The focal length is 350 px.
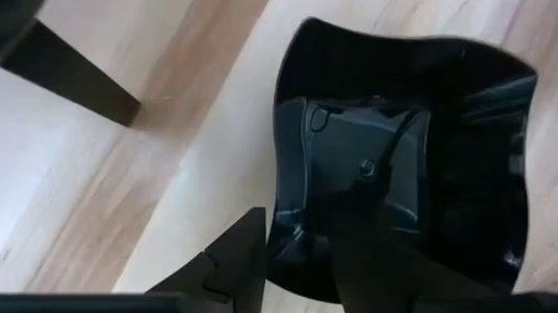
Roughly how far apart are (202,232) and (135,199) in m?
0.03

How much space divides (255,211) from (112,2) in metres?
0.10

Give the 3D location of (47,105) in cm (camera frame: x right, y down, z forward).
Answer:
(-8.9, -1.9, 13.1)

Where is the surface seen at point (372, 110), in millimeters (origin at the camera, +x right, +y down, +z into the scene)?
(33, -16, 126)

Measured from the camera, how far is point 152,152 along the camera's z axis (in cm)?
13.6

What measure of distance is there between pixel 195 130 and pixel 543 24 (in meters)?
0.16

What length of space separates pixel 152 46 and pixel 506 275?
15.0cm

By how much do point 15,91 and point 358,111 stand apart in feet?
0.42

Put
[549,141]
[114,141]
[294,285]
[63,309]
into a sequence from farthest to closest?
[549,141], [114,141], [294,285], [63,309]

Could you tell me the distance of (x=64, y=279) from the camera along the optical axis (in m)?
0.13

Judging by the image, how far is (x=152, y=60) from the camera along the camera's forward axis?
0.14 meters

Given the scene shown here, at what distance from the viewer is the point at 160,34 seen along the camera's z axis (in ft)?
0.45

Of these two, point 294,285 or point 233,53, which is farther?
point 233,53

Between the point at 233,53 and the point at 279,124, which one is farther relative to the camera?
the point at 233,53

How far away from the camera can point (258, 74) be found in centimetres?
14.3

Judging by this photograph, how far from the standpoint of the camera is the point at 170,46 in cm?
13.9

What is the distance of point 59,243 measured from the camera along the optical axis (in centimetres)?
13.0

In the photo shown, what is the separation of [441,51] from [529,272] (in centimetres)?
11.2

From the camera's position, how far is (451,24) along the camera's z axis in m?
0.16

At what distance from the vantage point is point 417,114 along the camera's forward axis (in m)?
0.13

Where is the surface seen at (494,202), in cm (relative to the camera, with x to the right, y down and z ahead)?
(7.2, 1.5, 11.9)

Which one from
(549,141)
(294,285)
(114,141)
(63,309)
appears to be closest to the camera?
(63,309)

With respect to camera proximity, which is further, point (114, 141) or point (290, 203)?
point (114, 141)
